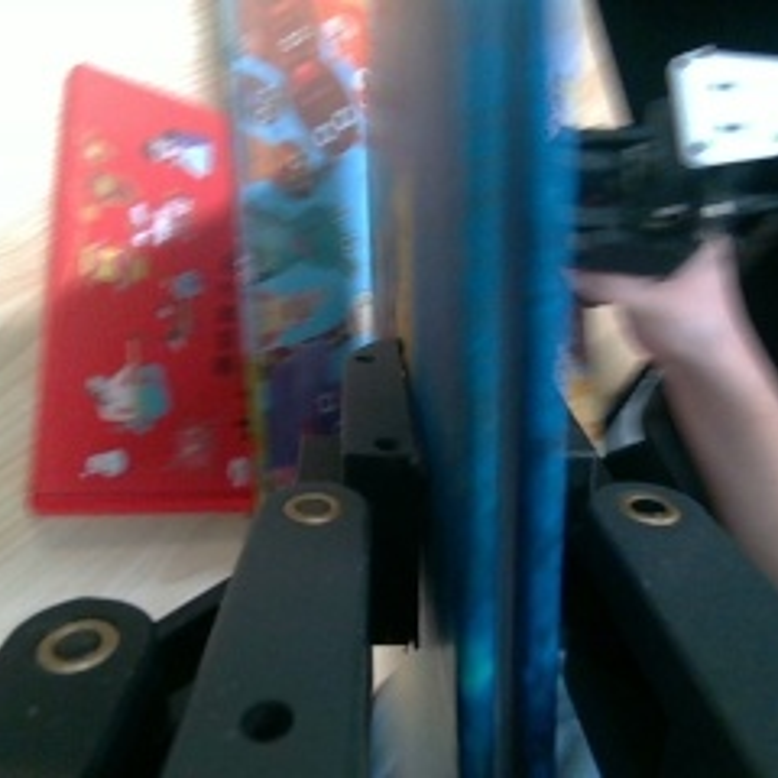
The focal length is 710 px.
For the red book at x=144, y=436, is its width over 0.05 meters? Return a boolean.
True
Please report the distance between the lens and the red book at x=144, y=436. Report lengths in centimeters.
About 28.6 centimeters
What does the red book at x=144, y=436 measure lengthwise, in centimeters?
About 17.4 centimeters
